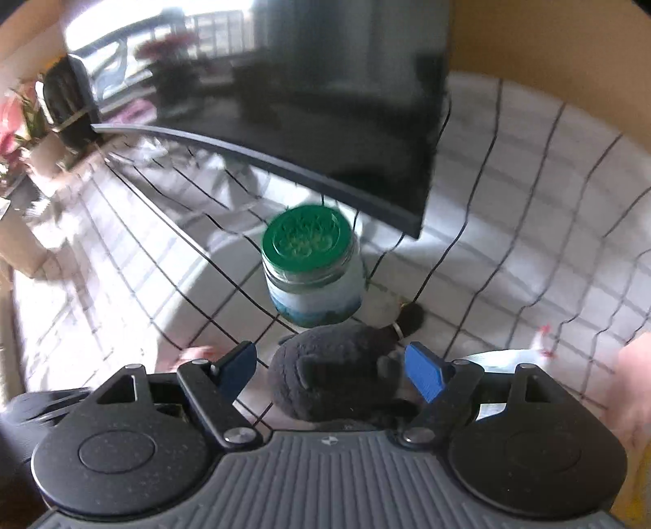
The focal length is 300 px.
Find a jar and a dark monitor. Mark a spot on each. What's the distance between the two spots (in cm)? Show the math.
Jar: pixel (313, 265), depth: about 19.4 cm
Dark monitor: pixel (326, 94), depth: about 15.7 cm
Offset across the image: about 10.1 cm
Depth offset = 19.4 - 15.7 = 3.7 cm
Straight-line distance = sqrt(offset across the image^2 + depth offset^2) = sqrt(10.1^2 + 3.7^2) = 10.8 cm
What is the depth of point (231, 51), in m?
0.169
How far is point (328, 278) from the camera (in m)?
0.201
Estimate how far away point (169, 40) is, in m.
0.192
